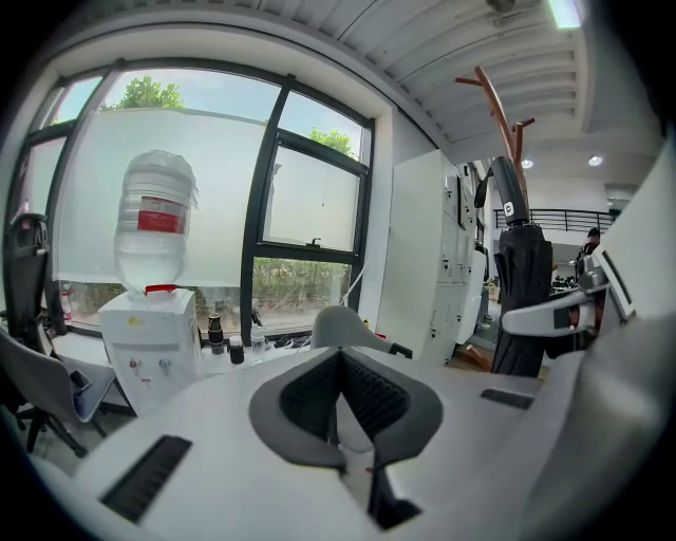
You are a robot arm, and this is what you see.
Depth order question: does the surface at 206,271 come after the surface at 360,209 going away from the camera? (Y/N)
N
Given the surface at 473,245 and the surface at 433,192, return the one closer to the camera.
surface at 433,192
What distance separates the surface at 473,245 from the surface at 288,322? Use m. Number only.
1.85
The surface at 288,322 — depth? Use m. Number only.
1.21
Give the depth of the surface at 474,277 relative to the camera. Use m. Number only.
1.39
So how far away from us is the surface at 228,280 in this picture? Use m. Number only.
0.92
